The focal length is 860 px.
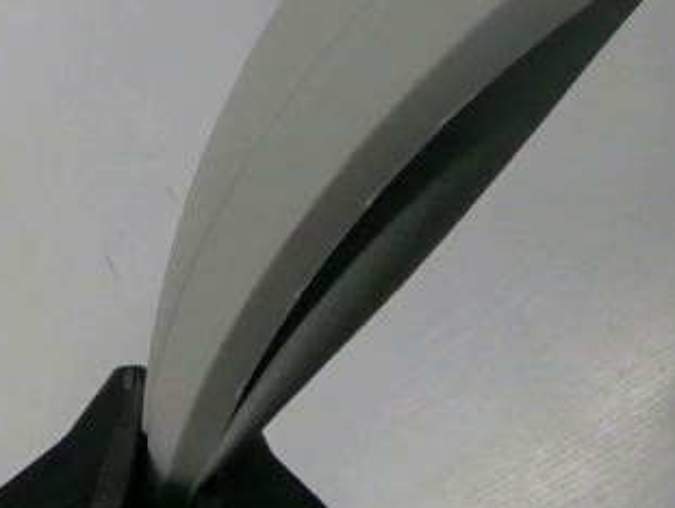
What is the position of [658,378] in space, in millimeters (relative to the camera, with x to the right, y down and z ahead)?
(136, 54, 383)

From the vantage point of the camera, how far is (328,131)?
3.18 inches

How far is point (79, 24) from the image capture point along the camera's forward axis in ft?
1.91

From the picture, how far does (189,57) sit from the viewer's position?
0.53 metres

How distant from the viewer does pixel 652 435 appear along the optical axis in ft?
1.25

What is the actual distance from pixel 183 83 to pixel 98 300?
149 millimetres

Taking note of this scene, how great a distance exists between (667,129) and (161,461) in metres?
0.35

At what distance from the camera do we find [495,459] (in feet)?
1.34

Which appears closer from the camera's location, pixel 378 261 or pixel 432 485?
pixel 378 261

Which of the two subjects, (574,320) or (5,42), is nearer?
(574,320)

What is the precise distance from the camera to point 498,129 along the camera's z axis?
8.7cm

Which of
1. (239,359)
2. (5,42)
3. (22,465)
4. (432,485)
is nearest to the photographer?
(239,359)

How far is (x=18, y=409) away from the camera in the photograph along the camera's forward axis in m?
0.56

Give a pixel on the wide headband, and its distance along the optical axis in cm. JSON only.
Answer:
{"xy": [391, 53], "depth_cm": 8.0}

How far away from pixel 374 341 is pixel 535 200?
0.10 m

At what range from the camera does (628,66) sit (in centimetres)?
40.7

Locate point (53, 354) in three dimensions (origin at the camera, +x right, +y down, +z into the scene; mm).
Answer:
(-191, 68, 553)

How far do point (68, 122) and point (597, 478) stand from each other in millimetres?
401
